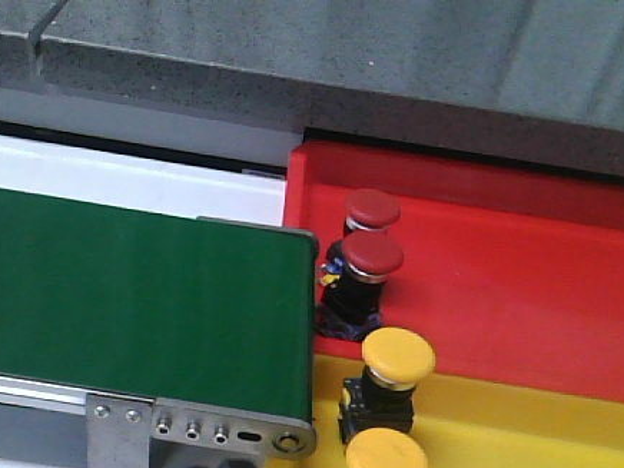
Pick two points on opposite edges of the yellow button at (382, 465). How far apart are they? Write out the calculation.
Real size ~ 3.6 cm
Endpoints: (348, 465), (427, 465)
Size in the image = 427 - 348 = 79 px
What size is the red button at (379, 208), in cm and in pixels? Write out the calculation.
Real size ~ 3.5 cm
Endpoints: (347, 208), (400, 208)
Size in the image = 400 - 347 = 53 px
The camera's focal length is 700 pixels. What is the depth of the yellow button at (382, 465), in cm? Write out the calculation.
Distance from the camera = focal length * real size / size in the image = 700 * 3.6 / 79 = 31.9 cm
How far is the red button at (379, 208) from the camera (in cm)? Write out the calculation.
Distance from the camera = focal length * real size / size in the image = 700 * 3.5 / 53 = 46.2 cm
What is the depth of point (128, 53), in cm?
55.3
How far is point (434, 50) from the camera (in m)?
0.614
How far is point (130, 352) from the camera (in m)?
0.361
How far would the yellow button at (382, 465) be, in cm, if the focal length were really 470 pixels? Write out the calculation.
Distance from the camera = focal length * real size / size in the image = 470 * 3.6 / 79 = 21.4 cm
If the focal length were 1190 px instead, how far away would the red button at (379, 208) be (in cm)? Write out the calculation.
Distance from the camera = focal length * real size / size in the image = 1190 * 3.5 / 53 = 78.6 cm
